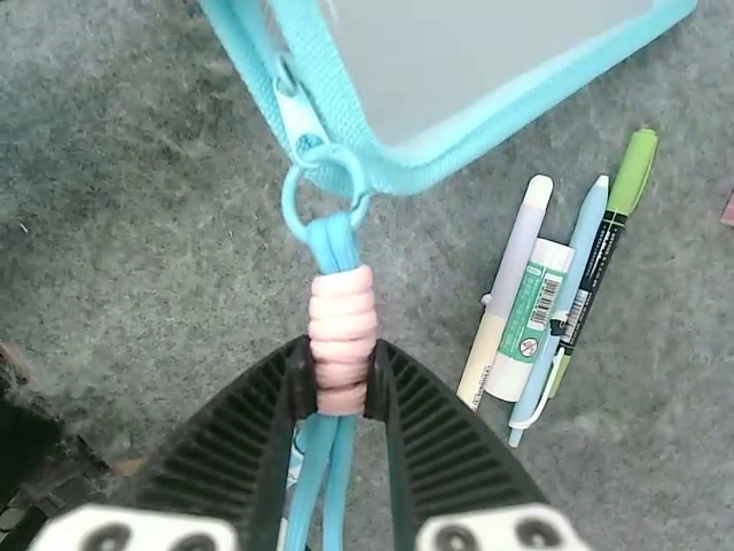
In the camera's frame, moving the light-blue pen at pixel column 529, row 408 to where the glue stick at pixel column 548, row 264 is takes 0.004 meters right, 0.074 meters up and 0.019 meters back.
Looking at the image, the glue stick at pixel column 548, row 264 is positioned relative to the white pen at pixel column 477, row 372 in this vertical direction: up.
